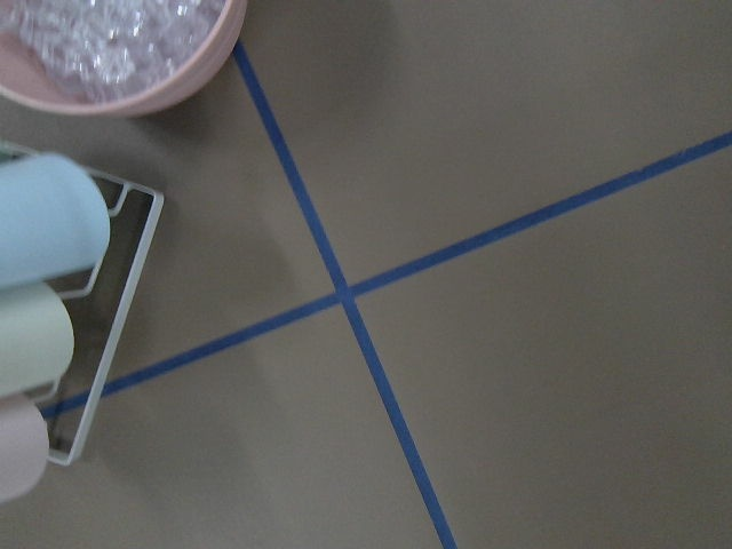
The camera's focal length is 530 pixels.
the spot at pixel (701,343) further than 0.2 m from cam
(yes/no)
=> Yes.
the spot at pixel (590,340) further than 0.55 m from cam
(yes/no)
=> No.
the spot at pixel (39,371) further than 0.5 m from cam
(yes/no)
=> No.
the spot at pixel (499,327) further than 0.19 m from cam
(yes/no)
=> Yes.
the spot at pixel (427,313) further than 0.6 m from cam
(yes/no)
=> No.
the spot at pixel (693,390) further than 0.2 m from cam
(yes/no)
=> Yes.
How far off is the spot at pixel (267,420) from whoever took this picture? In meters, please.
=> 0.407 m.
